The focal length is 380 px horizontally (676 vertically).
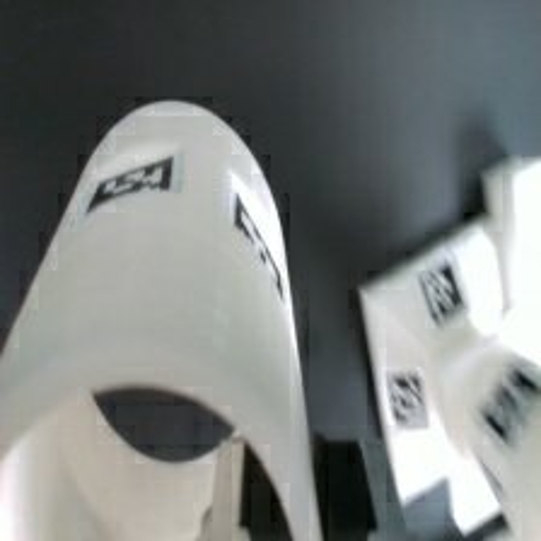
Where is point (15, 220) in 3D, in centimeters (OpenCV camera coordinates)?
(-15.5, -1.5, 23.0)

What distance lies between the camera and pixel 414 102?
24.6 centimetres

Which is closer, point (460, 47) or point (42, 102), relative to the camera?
point (42, 102)

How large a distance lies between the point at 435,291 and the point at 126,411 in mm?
205

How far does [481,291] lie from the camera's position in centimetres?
25.1

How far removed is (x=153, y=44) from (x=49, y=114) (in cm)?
6.5

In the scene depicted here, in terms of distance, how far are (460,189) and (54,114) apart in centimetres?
25.6

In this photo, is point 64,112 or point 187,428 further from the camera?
point 187,428

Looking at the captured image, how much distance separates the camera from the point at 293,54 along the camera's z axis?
0.774ft

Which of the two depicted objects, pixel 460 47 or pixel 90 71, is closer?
pixel 90 71

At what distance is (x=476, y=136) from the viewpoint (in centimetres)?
25.2

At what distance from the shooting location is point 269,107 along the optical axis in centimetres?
23.8

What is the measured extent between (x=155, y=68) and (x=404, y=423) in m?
0.20

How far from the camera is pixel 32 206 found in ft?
0.75

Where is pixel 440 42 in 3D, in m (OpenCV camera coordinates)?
(0.106, -0.080, 0.244)

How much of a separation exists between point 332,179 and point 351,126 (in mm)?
22

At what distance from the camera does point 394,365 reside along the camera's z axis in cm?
25.0

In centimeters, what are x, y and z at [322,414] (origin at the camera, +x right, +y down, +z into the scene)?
(3.3, 5.7, 26.2)

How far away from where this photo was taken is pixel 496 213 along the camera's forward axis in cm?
23.8

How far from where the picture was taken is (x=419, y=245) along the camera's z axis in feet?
0.84

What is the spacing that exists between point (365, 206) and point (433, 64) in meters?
0.07
